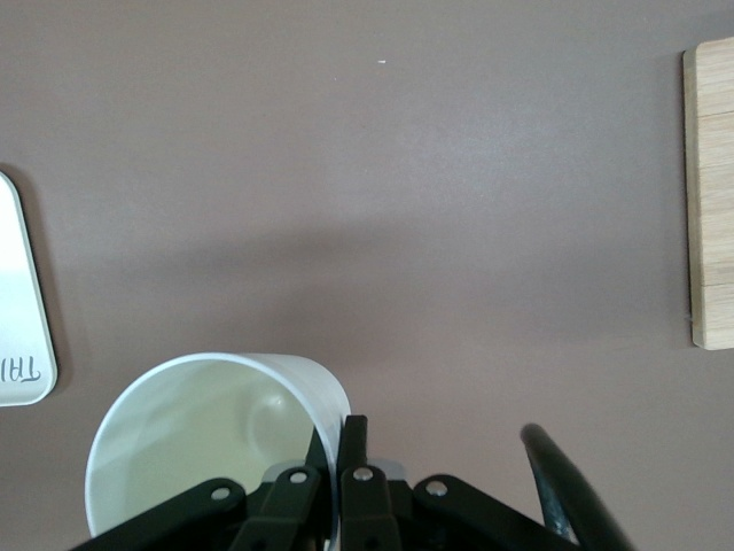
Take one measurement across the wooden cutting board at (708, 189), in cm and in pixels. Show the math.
Real size ≈ 23.4 cm
Edges: (708, 43), (708, 348)
Apparent size = 348 - 43 = 305 px
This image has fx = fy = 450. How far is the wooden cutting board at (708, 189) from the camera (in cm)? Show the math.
Depth = focal length * real size / apparent size = 450 * 23.4 / 305 = 34.5 cm
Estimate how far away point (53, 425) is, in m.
0.42
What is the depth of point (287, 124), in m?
0.36
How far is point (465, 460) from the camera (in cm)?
40.4
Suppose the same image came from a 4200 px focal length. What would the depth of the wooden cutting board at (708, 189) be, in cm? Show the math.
Depth = focal length * real size / apparent size = 4200 * 23.4 / 305 = 322.2 cm
